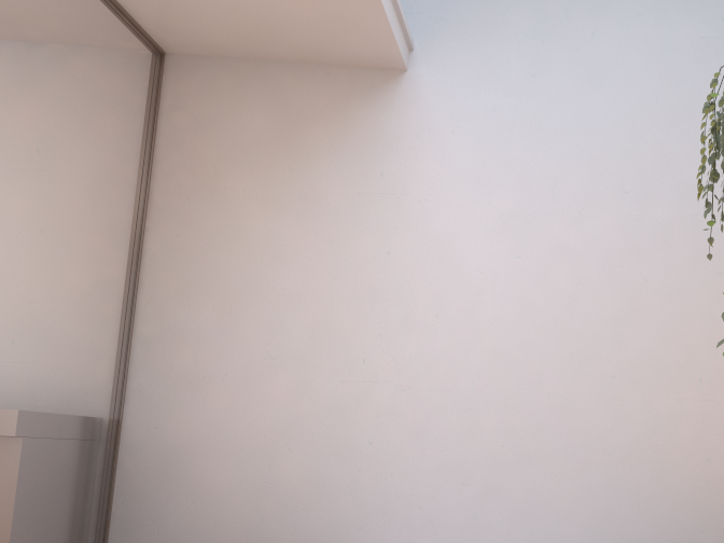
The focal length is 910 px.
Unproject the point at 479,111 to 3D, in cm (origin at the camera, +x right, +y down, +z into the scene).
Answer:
(53, -75, 440)

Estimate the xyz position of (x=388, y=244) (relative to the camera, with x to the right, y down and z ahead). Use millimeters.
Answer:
(118, -126, 4360)

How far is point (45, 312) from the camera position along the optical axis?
12.6ft

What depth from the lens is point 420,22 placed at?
4.55 metres

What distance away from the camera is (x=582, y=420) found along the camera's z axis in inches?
158

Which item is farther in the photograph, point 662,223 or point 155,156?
point 155,156

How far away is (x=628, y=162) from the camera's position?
4214 millimetres

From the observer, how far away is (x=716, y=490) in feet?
12.5

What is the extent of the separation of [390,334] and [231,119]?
4.13 feet

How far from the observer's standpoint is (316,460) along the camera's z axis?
13.8 ft

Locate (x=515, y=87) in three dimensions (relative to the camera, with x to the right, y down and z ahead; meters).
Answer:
(0.70, -0.87, 4.40)

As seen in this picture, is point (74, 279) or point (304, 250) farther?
point (304, 250)

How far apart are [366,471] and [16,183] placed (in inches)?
68.7

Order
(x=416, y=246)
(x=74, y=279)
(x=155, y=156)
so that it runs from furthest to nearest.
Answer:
(x=155, y=156), (x=416, y=246), (x=74, y=279)

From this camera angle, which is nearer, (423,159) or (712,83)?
(712,83)

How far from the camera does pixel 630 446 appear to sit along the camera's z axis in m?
3.94

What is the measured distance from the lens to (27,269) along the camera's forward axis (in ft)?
12.3

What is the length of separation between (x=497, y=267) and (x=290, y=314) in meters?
0.96

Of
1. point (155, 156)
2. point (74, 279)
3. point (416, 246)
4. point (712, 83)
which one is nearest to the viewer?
point (712, 83)

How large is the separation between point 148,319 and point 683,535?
2.63 metres

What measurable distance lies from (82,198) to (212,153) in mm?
709

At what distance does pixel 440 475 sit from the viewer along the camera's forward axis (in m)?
4.09

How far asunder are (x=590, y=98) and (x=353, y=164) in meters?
1.15
